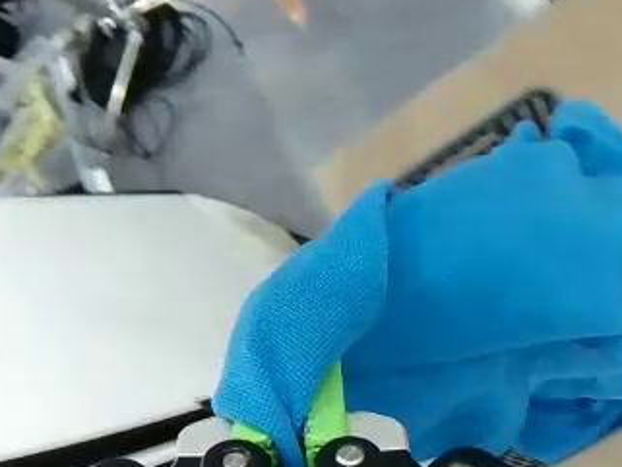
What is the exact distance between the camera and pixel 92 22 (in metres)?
2.146

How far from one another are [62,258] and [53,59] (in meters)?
1.070

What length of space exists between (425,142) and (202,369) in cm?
62.5

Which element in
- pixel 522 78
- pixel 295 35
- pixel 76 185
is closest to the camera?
pixel 522 78

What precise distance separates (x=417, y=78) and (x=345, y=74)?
0.194 meters

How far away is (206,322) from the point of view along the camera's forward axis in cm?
134.6

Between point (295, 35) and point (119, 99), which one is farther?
point (119, 99)

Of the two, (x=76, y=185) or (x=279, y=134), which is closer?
(x=279, y=134)

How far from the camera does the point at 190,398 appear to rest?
1.101 metres

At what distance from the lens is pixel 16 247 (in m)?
1.278

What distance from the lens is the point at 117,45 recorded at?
210.6cm

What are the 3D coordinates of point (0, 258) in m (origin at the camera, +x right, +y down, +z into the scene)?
(-0.570, 0.053, 1.215)

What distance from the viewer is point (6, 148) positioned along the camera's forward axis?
7.011 feet

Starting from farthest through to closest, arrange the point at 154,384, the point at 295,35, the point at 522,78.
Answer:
the point at 295,35 → the point at 154,384 → the point at 522,78

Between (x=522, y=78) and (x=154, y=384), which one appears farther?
(x=154, y=384)

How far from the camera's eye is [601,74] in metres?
0.688

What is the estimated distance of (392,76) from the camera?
1.710m

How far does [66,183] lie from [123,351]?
1.079 metres

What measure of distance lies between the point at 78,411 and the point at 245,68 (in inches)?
47.42

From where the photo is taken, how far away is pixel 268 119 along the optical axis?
1.867m

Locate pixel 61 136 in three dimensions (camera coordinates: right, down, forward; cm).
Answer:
(-76.1, -28.6, 204.0)

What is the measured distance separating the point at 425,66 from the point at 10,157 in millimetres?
1333

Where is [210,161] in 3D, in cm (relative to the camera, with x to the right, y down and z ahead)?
(-28.1, -19.8, 194.7)
